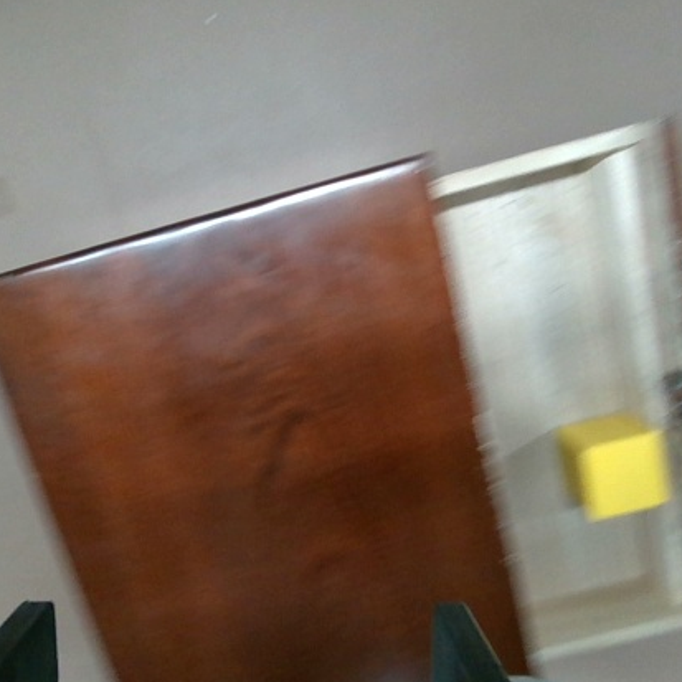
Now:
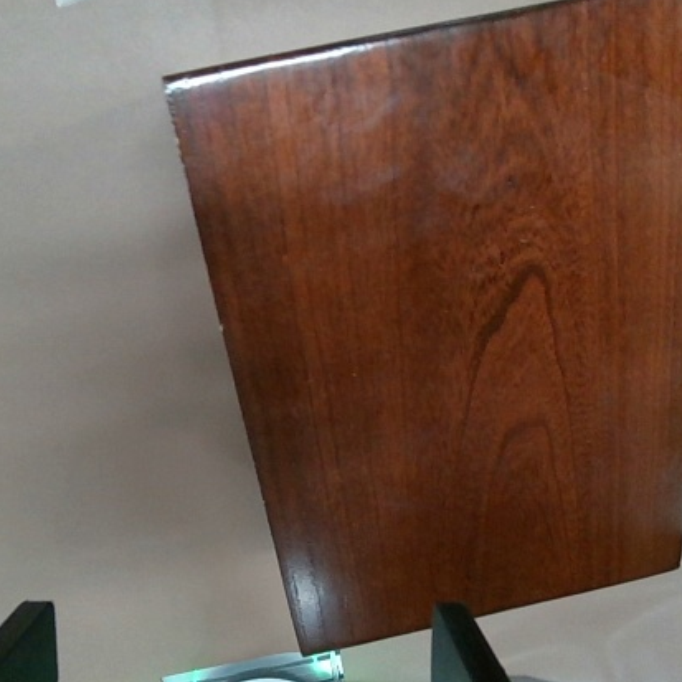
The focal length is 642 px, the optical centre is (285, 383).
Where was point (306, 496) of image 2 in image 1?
[130, 628]
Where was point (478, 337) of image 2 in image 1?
[260, 477]
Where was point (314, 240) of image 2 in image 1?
[97, 400]
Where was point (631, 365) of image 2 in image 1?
[423, 499]
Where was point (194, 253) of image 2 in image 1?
hidden
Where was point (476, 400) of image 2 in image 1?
[273, 536]
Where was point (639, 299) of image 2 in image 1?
[412, 436]
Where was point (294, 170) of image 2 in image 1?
[71, 346]
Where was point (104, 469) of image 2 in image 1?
[47, 603]
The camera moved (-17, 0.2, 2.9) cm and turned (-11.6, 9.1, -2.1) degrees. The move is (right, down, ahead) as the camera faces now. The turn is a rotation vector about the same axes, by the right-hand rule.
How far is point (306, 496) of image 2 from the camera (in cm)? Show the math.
Match in image 1: (130, 628)
Lens distortion: small
With the camera's turn undone = (130, 628) rotated by (11.6, -9.1, 2.1) degrees = (22, 489)
Disparity in x = 22 - 306 = -284 px
Pixels from centre = 22 - 285 = -263 px
Depth = (focal length · move right - pixels from centre · move ahead) / disparity = (642 · (-17) - (-263) · 2.9) / (-284) = (-10914 - (-762.7)) / (-284) = -10151.3 / (-284) = 35.7 cm
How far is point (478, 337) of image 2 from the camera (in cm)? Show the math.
Match in image 1: (260, 477)
Lens distortion: small
With the camera's turn undone = (260, 477) rotated by (11.6, -9.1, 2.1) degrees = (156, 344)
Disparity in x = 156 - 478 = -322 px
Pixels from centre = 156 - 285 = -129 px
Depth = (focal length · move right - pixels from centre · move ahead) / disparity = (642 · (-17) - (-129) · 2.9) / (-322) = (-10914 - (-374.1)) / (-322) = -10539.9 / (-322) = 32.7 cm
